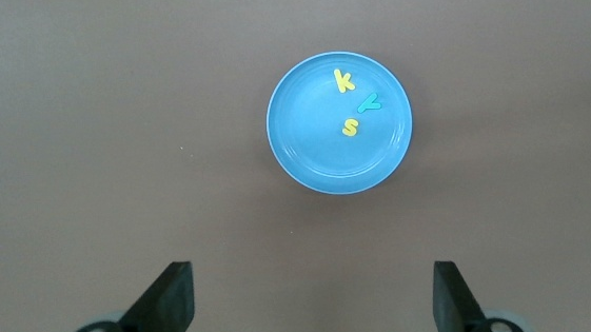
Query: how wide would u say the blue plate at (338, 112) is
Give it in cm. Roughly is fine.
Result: 20 centimetres
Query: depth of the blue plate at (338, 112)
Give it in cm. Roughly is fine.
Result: 57 centimetres
